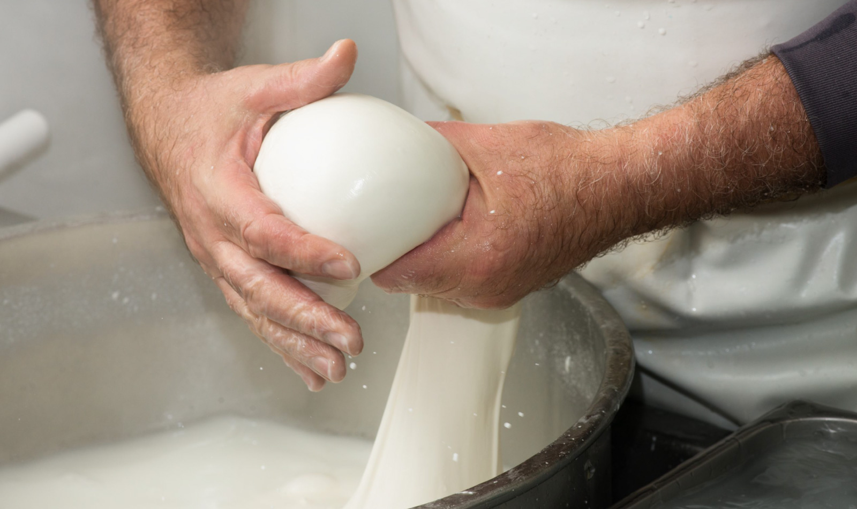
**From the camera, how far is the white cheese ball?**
About 59.4 centimeters

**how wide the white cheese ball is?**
About 11.5 centimeters

